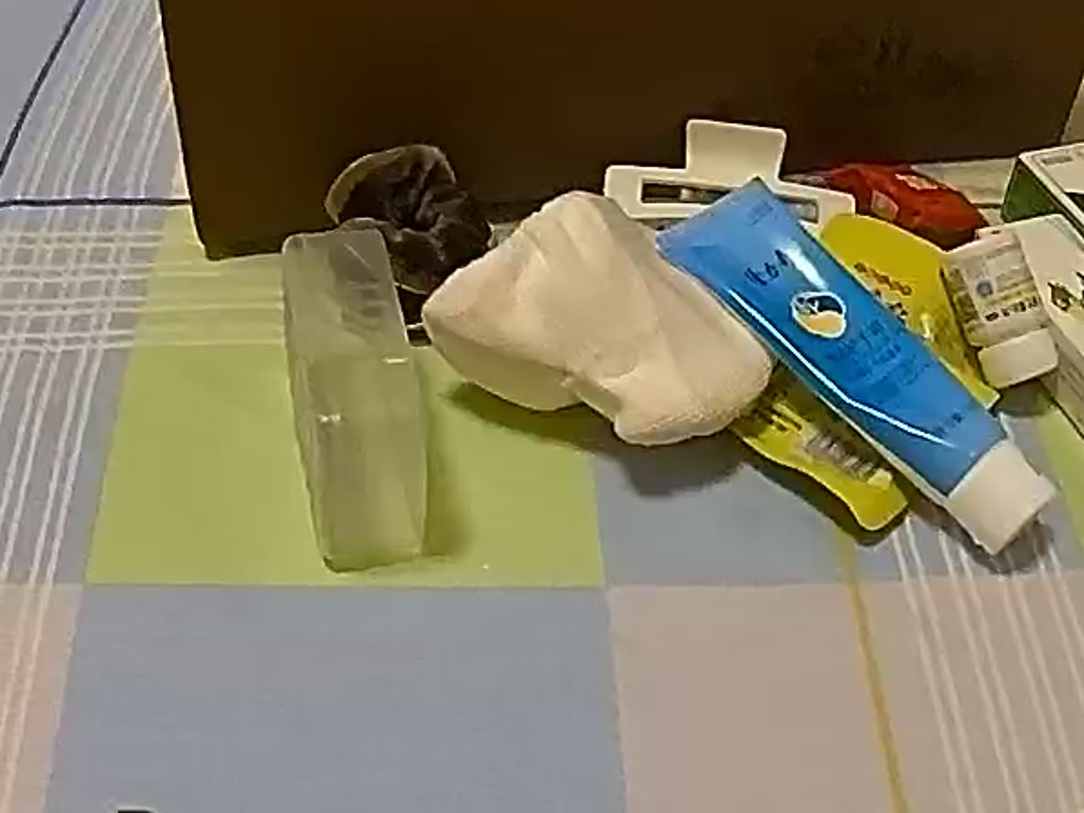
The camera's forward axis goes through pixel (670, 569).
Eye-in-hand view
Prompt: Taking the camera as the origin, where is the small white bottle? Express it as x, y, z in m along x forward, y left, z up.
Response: (0.424, -0.119, 0.068)

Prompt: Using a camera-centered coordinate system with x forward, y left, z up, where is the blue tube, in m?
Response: (0.425, -0.039, 0.080)

